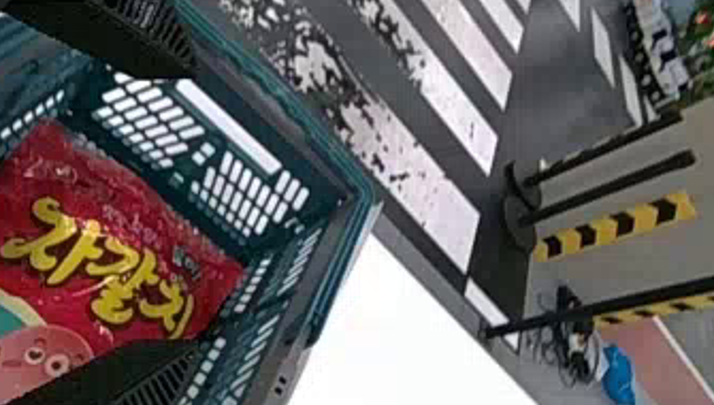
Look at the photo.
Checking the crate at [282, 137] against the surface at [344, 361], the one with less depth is the crate at [282, 137].
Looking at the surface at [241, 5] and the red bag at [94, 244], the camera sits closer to the red bag at [94, 244].
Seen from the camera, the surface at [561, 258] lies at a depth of 2.54m.
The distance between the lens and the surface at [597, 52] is 6.13m.
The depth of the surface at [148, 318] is 0.29m.
